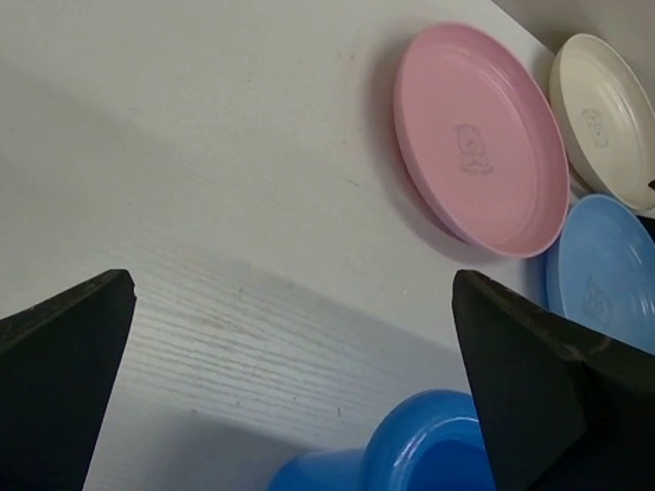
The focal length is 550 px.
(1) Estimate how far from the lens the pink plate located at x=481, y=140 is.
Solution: Around 45.5 centimeters
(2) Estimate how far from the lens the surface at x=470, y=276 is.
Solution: Around 13.7 centimeters
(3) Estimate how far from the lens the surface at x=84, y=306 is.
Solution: Around 11.6 centimeters
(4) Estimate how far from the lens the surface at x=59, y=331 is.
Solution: Around 10.5 centimeters
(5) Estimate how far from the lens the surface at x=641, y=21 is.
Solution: Around 55.2 centimeters
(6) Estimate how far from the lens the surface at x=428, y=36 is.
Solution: Around 42.7 centimeters
